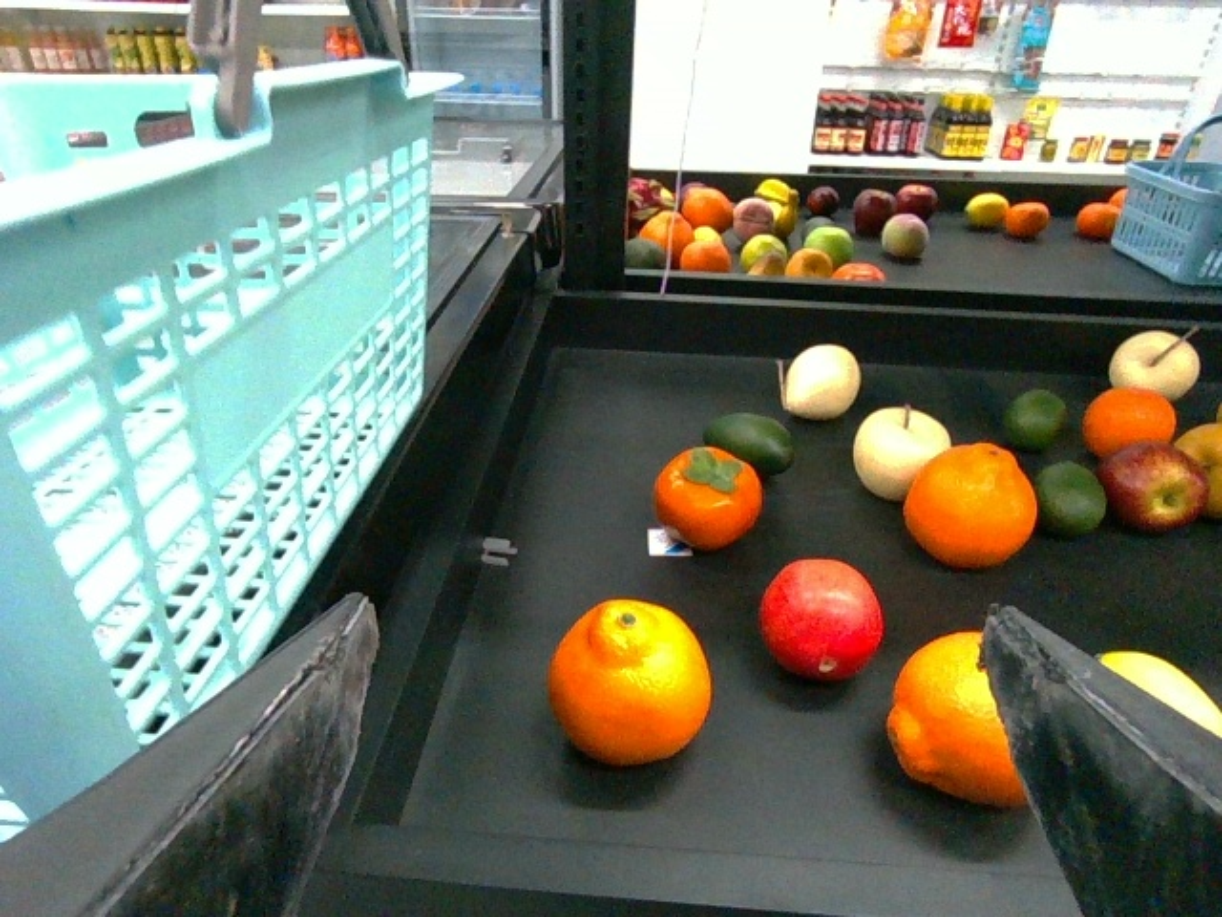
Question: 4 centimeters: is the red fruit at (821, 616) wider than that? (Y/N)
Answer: Y

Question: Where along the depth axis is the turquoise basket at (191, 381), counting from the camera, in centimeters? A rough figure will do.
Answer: I'd estimate 24 centimeters.

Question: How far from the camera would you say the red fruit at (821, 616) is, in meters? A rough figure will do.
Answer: Looks like 0.51 meters.

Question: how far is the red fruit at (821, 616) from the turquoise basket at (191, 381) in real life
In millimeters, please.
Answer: Close to 405 millimeters.

